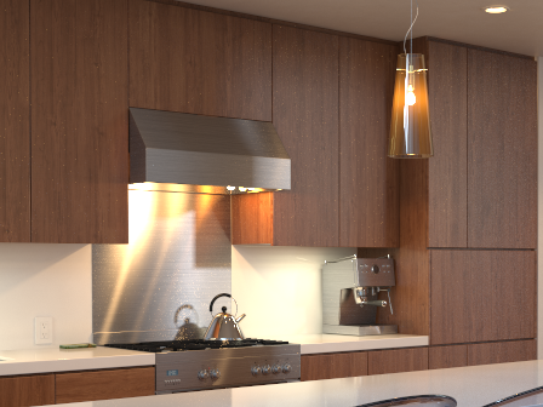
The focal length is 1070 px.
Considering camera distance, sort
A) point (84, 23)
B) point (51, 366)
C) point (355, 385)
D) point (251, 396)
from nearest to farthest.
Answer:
point (251, 396), point (355, 385), point (51, 366), point (84, 23)

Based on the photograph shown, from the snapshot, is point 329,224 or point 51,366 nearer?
point 51,366

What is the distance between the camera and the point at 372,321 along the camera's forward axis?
6100mm

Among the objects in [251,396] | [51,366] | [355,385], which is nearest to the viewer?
[251,396]

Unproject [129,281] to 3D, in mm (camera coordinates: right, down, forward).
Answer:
(-701, 390, 5398)

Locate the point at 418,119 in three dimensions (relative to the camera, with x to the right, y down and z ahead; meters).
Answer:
(0.46, -0.26, 3.37)

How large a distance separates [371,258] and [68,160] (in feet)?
6.10

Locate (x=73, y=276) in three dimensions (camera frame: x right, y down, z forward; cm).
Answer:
(-94, 35, 523)

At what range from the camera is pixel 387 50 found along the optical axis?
236 inches

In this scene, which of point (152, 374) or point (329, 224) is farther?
point (329, 224)

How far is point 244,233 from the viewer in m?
5.68

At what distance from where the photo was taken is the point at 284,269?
597 centimetres

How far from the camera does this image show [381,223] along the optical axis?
19.4 feet

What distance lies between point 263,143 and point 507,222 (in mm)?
1691

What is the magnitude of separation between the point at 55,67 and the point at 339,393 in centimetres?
226

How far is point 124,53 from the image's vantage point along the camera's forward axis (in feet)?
16.5

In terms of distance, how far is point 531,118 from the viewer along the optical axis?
6353 mm

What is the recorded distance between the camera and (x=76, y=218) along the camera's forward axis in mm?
4851

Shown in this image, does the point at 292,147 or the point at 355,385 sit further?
the point at 292,147

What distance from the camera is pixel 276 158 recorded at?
17.4ft

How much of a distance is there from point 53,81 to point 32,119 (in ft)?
0.65

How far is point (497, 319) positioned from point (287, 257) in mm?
1274

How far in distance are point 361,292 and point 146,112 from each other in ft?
5.35
